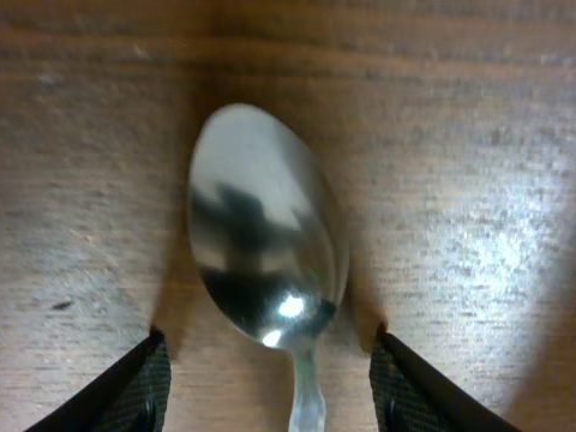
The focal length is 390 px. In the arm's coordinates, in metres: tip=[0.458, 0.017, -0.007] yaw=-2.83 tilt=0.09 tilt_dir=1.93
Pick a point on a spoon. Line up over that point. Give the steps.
Spoon: at (268, 239)
Where the gripper would land: (269, 349)
Offset right in the picture ≈ 0.001 m
Offset up in the picture ≈ 0.041 m
Picture right, in the arm's axes = (cos(yaw), sin(yaw)) = (cos(-2.83), sin(-2.83)) = (-0.952, -0.307)
Picture up, in the arm's axes = (-sin(yaw), cos(yaw)) = (0.307, -0.952)
Move = offset right * picture right + offset up * picture up = 0.001 * (-0.952, -0.307) + 0.041 * (0.307, -0.952) = (0.012, -0.039) m
Goal = tip + move = (0.458, 0.017) + (0.012, -0.039) = (0.470, -0.022) m
Distance to move = sqrt(0.012^2 + (-0.039)^2) = 0.041 m
Lined up already (within 0.02 m)? 0.041 >= 0.02, so no
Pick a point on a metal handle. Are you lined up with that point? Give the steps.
Metal handle: at (309, 412)
Where the gripper would land: (269, 349)
Offset right in the picture ≈ 0.011 m
Offset up in the picture ≈ -0.019 m
Picture right, in the arm's axes = (cos(yaw), sin(yaw)) = (cos(-2.83), sin(-2.83)) = (-0.952, -0.307)
Picture up, in the arm's axes = (-sin(yaw), cos(yaw)) = (0.307, -0.952)
Move = offset right * picture right + offset up * picture up = 0.011 * (-0.952, -0.307) + (-0.019) * (0.307, -0.952) = (-0.016, 0.015) m
Goal = tip + move = (0.458, 0.017) + (-0.016, 0.015) = (0.442, 0.032) m
Distance to move = sqrt((-0.016)^2 + 0.015^2) = 0.022 m
Lined up (within 0.02 m)? 0.022 >= 0.02, so no
